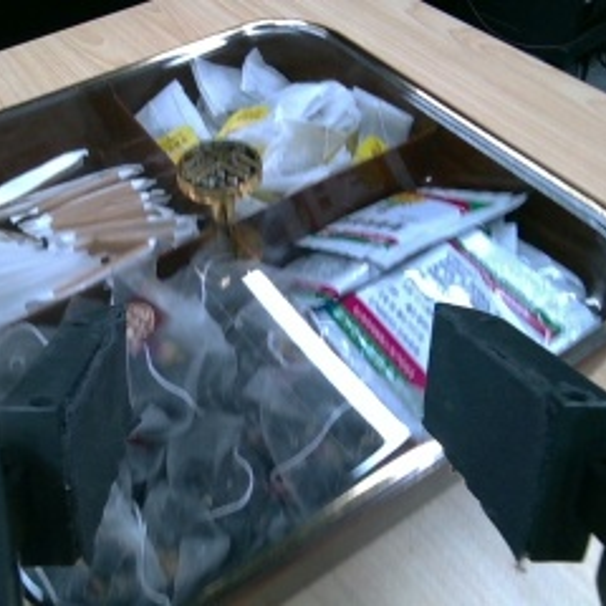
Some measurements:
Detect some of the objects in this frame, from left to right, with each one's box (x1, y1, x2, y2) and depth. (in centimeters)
1. white snack packet: [136, 81, 212, 162], 29.9 cm
2. gold tray knob: [177, 139, 263, 232], 20.5 cm
3. white snack packet: [192, 58, 258, 121], 30.6 cm
4. white snack packet: [240, 48, 290, 101], 31.6 cm
5. white snack packet: [273, 81, 361, 136], 28.5 cm
6. white snack packet: [351, 86, 414, 162], 28.7 cm

